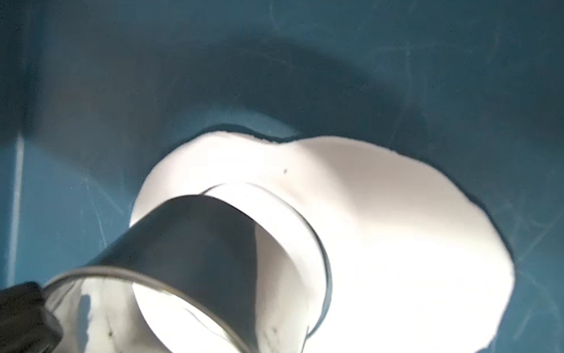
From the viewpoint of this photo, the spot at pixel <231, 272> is 94 mm away.
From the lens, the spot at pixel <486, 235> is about 119 mm away.
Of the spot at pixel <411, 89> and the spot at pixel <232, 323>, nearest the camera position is the spot at pixel <232, 323>.
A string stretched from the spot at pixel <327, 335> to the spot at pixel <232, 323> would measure 74 mm.
